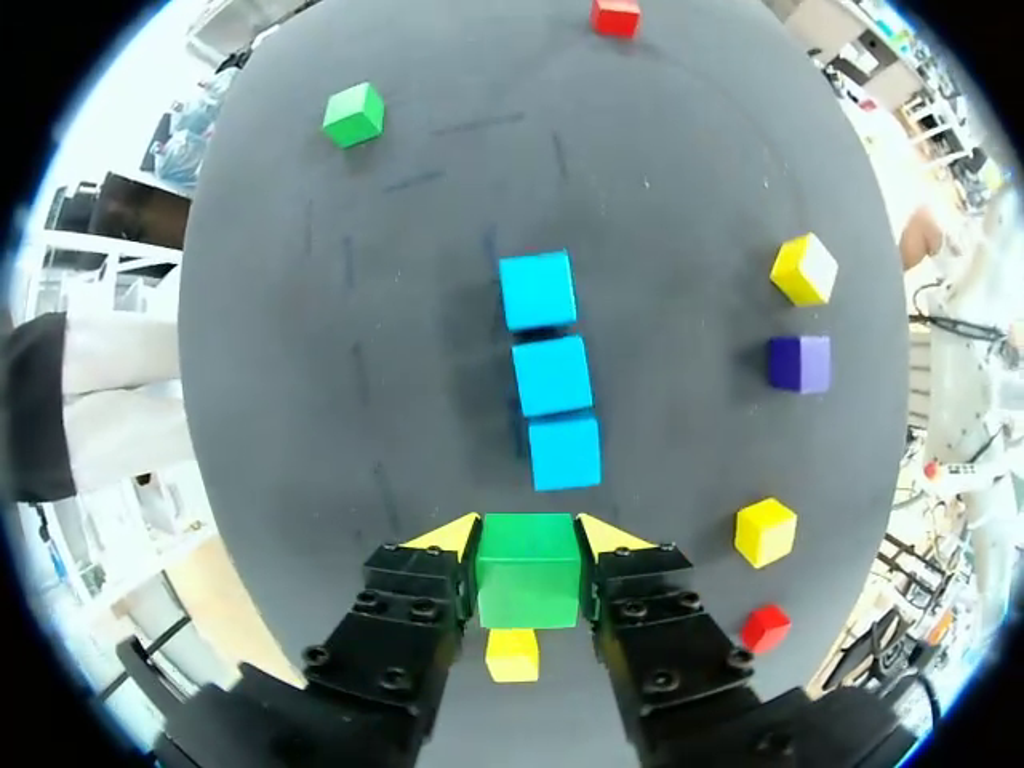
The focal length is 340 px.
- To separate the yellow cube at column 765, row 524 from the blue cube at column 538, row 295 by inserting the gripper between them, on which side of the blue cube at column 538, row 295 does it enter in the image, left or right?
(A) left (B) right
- (B)
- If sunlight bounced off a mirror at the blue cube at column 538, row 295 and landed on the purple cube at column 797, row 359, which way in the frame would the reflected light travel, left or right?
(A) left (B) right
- (B)
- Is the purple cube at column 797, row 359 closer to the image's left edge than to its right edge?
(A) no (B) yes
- (A)
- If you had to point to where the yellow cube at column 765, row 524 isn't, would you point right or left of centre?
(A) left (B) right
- (A)
